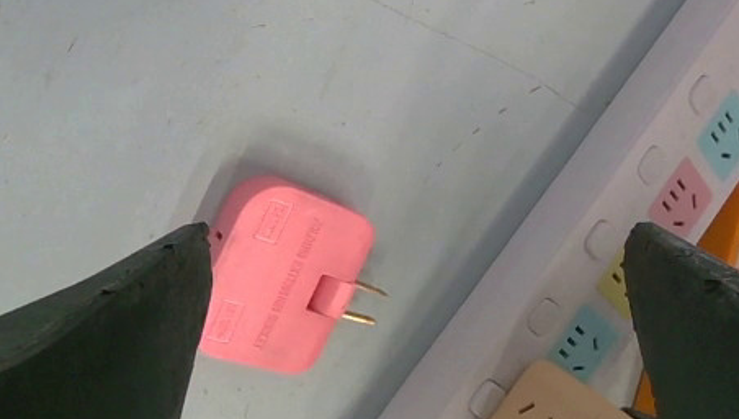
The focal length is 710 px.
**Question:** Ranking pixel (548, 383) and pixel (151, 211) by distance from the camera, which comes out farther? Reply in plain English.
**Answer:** The farther one is pixel (548, 383).

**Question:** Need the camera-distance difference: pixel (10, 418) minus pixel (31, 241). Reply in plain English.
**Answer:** -14.5 centimetres.

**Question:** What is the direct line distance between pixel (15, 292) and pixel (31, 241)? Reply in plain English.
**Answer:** Best guess: 1.7 centimetres.

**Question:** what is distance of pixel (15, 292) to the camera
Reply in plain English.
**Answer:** Depth: 23.1 centimetres.

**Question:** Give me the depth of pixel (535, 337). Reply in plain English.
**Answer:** I'd say 30.2 centimetres.

